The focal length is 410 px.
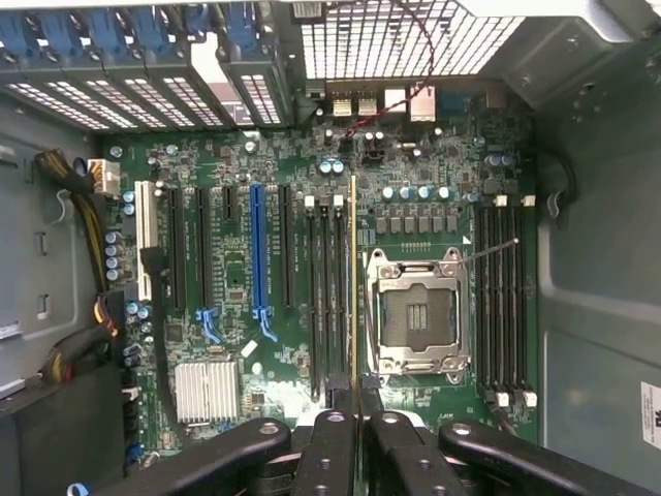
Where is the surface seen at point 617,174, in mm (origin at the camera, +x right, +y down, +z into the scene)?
(160, -44, 223)

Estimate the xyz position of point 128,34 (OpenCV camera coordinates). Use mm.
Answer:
(-93, -101, 186)

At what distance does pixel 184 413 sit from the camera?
11.68 inches

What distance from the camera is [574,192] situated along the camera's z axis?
0.865 feet

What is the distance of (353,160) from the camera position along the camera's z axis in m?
0.303

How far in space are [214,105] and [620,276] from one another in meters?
0.258

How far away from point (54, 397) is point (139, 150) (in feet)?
0.580

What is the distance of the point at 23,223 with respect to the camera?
0.232m

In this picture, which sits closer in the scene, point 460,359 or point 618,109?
point 618,109

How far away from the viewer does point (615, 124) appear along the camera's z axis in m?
0.221

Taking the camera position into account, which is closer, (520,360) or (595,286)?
(595,286)

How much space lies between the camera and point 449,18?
0.620 feet

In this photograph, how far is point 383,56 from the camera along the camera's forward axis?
0.234 meters

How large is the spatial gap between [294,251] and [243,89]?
0.398 ft

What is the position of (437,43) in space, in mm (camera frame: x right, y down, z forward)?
(58, -113, 218)

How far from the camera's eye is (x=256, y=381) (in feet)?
1.005

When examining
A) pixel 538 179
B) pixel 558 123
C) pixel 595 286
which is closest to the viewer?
pixel 595 286

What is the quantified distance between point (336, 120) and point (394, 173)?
0.190ft

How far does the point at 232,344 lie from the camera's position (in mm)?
306

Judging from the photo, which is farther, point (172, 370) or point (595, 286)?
point (172, 370)

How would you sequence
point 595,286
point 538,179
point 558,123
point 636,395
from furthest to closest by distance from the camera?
point 538,179
point 558,123
point 595,286
point 636,395

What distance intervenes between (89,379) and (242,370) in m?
0.101

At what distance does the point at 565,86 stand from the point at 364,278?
0.566ft
